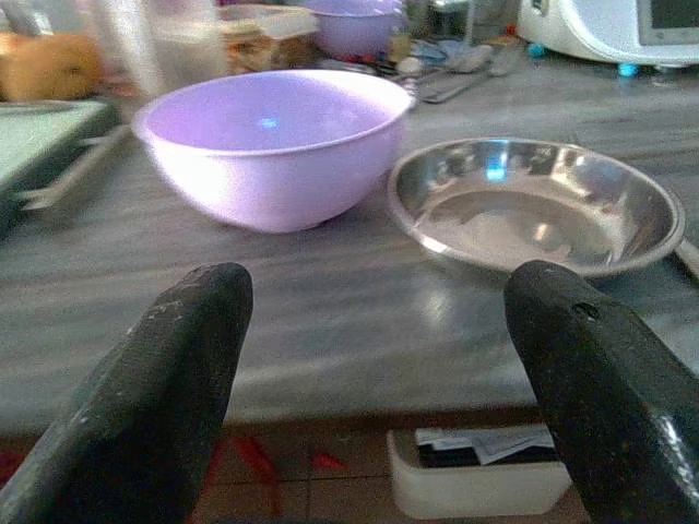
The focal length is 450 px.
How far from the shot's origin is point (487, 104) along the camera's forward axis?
0.416 meters

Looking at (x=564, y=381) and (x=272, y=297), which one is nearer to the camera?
(x=564, y=381)

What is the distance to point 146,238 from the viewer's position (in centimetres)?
24.6

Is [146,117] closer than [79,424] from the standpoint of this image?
No

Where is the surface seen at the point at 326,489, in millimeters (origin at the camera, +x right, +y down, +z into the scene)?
(-50, 433, 842)

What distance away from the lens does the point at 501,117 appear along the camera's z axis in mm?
385

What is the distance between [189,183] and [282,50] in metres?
0.333

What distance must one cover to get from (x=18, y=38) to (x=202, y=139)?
0.365m

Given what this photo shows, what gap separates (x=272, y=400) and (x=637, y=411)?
128 mm

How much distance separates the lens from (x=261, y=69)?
1.555ft

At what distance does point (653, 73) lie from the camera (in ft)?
1.577

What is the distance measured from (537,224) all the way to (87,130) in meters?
0.345

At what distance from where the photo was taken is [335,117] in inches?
11.02

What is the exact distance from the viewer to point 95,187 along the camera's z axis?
0.297 m

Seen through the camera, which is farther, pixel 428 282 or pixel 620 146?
pixel 620 146

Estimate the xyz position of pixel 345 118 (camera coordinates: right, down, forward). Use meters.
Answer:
(-0.004, -0.089, 0.276)

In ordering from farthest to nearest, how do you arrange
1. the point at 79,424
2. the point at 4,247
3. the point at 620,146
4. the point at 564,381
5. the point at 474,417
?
the point at 620,146 > the point at 4,247 > the point at 474,417 > the point at 564,381 > the point at 79,424

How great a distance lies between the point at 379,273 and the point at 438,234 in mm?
40

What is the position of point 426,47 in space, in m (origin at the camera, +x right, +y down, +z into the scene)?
(0.094, -0.272, 0.561)

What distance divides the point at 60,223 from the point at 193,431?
0.815 ft

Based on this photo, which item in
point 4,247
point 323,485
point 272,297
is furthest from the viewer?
point 323,485

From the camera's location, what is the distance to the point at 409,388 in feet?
0.537

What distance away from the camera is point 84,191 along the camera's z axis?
0.287m
